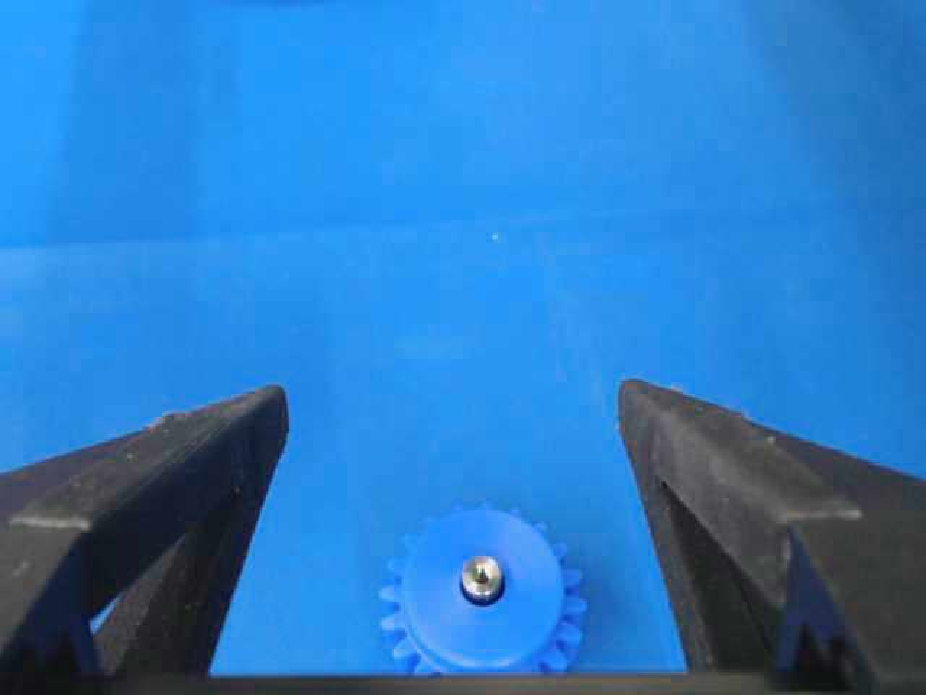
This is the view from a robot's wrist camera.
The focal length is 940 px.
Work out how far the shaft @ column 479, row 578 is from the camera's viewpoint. The shaft @ column 479, row 578 sits about 27.6 cm away.
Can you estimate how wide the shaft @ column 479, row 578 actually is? I'd say 1.2 cm.
